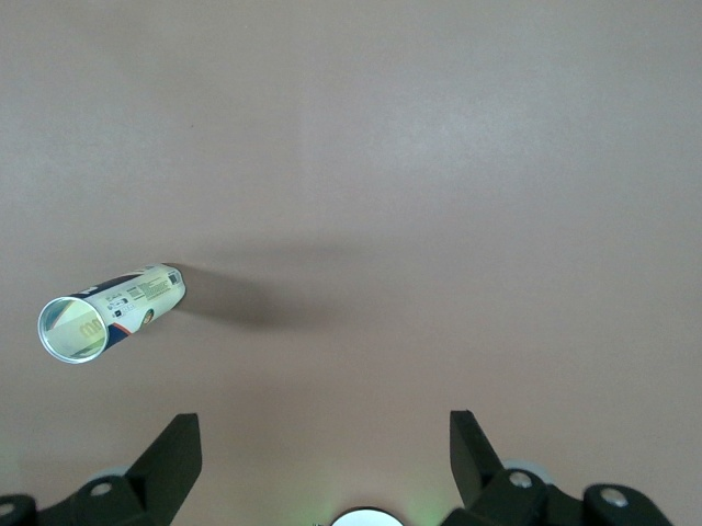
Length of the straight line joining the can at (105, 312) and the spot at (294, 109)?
355 mm
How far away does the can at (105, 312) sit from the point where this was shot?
460 mm
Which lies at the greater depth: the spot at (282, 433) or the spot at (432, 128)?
the spot at (282, 433)
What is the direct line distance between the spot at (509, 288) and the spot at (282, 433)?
427 mm
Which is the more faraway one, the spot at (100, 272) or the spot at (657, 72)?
the spot at (100, 272)
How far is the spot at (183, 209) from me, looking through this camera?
629 mm
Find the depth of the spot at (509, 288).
624 mm
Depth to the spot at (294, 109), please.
593 mm
